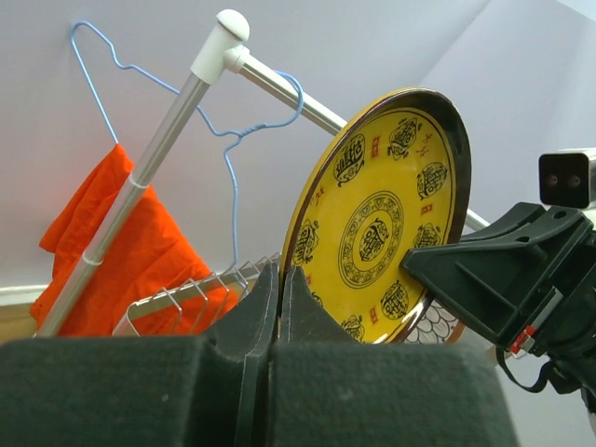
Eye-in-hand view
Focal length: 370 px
depth gap the surface at column 448, row 127 vs the surface at column 335, row 189 (centimetres): 2.8
depth of the surface at column 205, row 86 (centimetres): 33.9
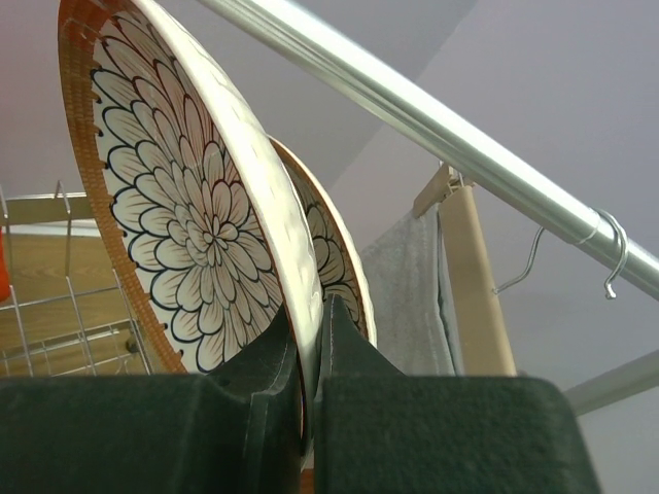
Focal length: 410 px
depth gap the surface at column 376, row 34 vs the surface at column 573, row 301 (centimetres): 10.3
depth of the surface at column 373, row 133 (centimetres): 70.4
